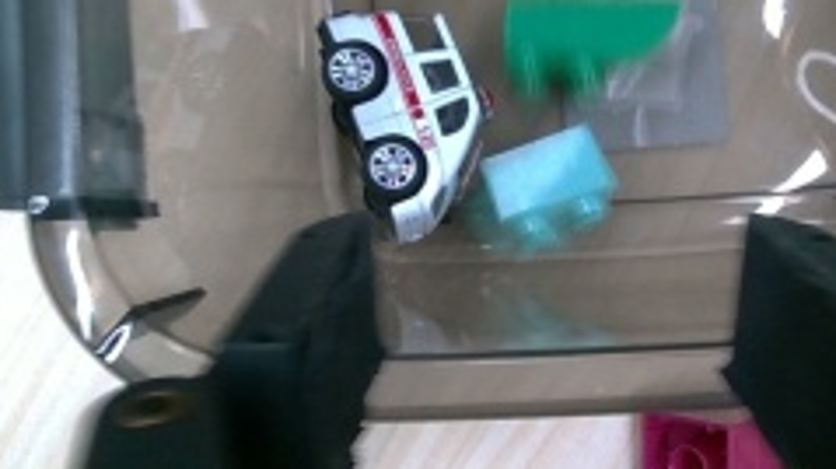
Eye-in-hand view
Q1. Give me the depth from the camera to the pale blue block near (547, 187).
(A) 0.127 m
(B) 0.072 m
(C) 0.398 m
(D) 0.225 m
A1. (D)

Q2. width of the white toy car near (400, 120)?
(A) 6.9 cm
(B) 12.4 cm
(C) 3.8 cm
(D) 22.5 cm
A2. (C)

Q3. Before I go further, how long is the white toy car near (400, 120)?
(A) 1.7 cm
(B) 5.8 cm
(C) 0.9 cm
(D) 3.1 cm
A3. (B)

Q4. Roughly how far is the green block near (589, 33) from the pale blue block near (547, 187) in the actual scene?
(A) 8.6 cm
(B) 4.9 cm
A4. (B)

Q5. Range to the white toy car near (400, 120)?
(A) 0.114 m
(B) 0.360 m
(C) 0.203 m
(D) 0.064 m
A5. (C)

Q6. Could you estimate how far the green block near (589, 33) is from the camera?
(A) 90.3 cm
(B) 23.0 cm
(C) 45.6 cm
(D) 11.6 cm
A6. (B)

